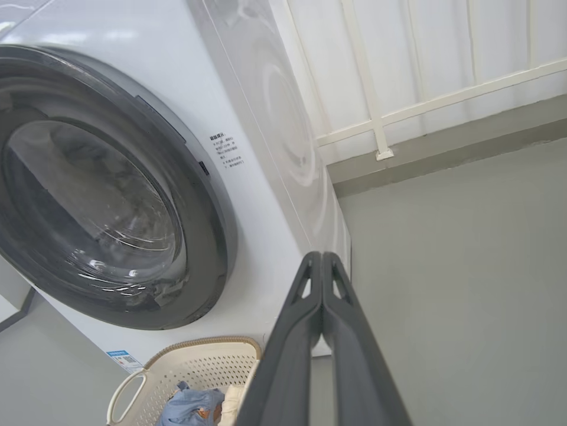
Camera-to-white railing @ [466, 93] range? A rough figure will do. Say it as you would aloud.
Answer: one thousand eleven millimetres
Which is at less depth: the surface at [133, 278] or the surface at [2, 107]?
Answer: the surface at [2, 107]
Okay, the surface at [221, 397] versus the surface at [522, 58]: which one's closer to the camera?
Answer: the surface at [221, 397]
How far does the surface at [497, 241] lie from the point of view of this shot? A rough figure will do. Say it as you would aloud.
Answer: six hundred fifty-three millimetres
Am I right that the surface at [362, 271] is closer to the camera than the surface at [320, 107], or not? (yes/no)
Answer: yes
Measure the straight-line distance from the white railing @ [466, 93] to the surface at [497, 241]. A rough figure will do. Say it as you would aloud.
Answer: six hundred forty-four millimetres
The surface at [221, 397] from the surface at [133, 278], distance? A rough figure will do. Say it as you would aloud.
Answer: two hundred eighty-one millimetres
